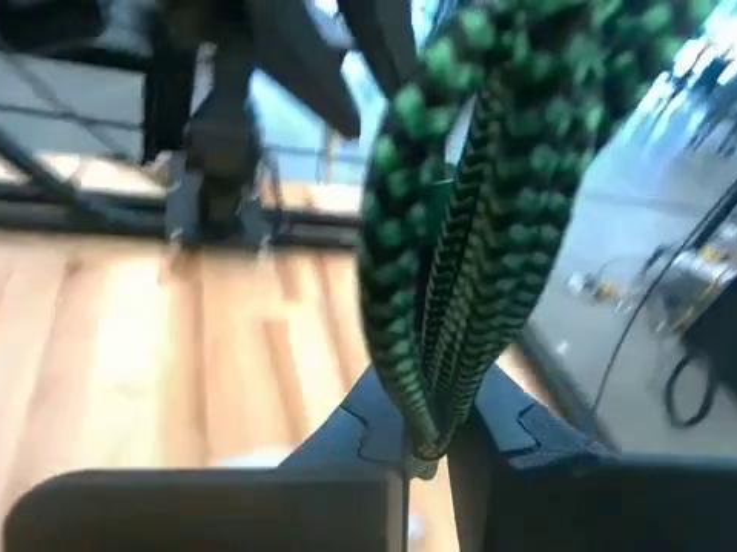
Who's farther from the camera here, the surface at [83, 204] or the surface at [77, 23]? the surface at [83, 204]
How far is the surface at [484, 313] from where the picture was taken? 2.5 in
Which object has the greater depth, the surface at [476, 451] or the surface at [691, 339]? the surface at [691, 339]
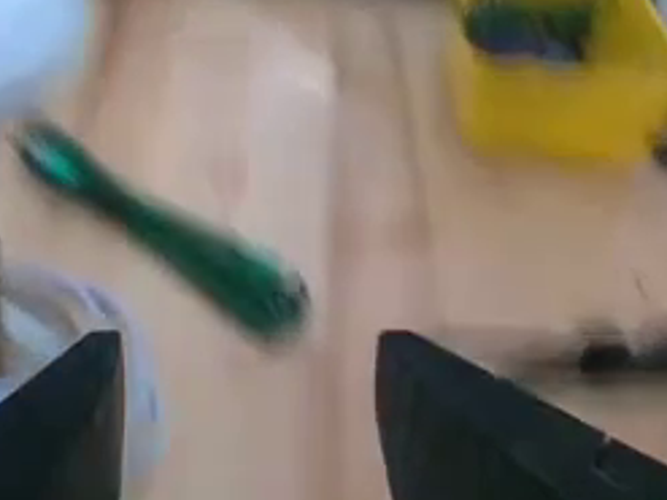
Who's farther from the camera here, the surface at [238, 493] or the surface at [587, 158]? the surface at [587, 158]
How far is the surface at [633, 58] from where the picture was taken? 21.7 in
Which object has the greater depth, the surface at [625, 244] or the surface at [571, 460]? the surface at [625, 244]
